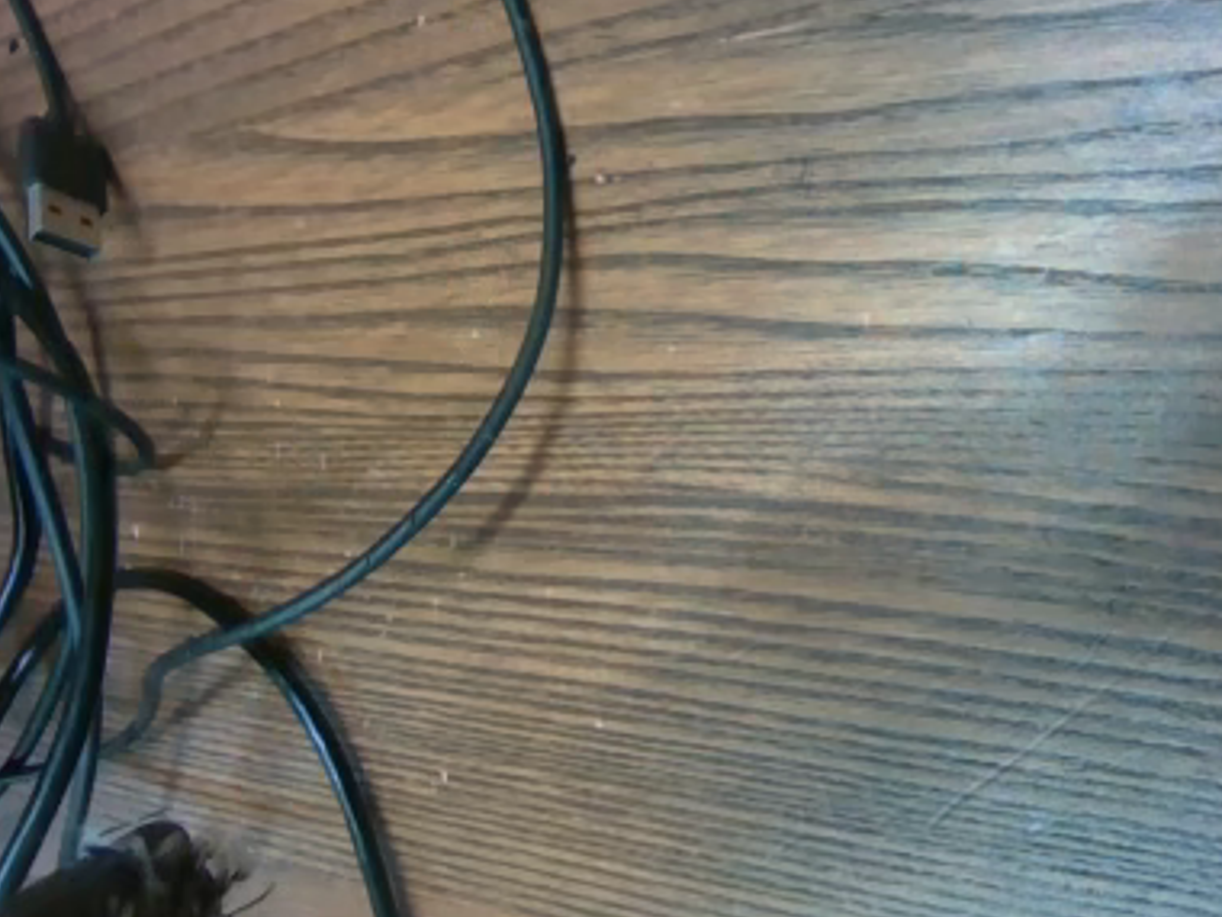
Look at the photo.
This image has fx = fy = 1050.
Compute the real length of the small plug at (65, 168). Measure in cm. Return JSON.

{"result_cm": 2.7}

